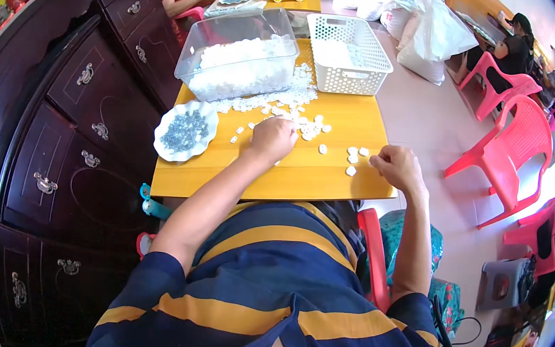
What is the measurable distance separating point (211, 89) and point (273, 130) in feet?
0.737

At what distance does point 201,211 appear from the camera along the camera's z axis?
1.085 feet

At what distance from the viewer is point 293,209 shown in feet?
1.477

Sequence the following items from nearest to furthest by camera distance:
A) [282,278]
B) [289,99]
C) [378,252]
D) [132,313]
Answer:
[132,313] → [282,278] → [378,252] → [289,99]

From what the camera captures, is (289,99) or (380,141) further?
(289,99)

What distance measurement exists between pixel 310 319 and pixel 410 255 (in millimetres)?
236

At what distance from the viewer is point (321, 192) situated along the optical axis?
0.443 m

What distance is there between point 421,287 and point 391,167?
24.0 cm

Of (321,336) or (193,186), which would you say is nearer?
(321,336)

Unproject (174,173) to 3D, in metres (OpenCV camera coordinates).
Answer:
(-0.253, 0.000, 0.482)

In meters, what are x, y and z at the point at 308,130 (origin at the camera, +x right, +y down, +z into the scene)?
(0.075, -0.103, 0.504)

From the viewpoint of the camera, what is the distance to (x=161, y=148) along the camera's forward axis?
49.3 cm

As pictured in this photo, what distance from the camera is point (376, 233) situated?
0.404m

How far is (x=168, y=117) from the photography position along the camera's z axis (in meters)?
0.533

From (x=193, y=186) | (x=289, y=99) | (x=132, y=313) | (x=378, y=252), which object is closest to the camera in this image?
(x=132, y=313)

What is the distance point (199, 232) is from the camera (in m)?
0.333

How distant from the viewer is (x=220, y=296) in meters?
0.216

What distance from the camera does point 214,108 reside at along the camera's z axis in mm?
547

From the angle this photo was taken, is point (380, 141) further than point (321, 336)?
Yes

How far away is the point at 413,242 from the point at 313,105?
0.400 m

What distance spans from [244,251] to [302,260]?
9.0 centimetres

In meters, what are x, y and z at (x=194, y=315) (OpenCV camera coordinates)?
(-0.084, 0.146, 0.172)

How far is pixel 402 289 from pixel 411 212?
149 millimetres
